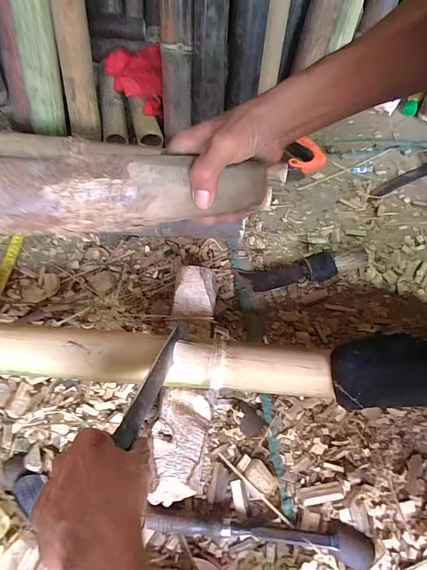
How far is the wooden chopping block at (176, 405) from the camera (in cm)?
50.9
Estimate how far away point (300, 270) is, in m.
0.595
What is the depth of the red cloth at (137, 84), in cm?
79.9
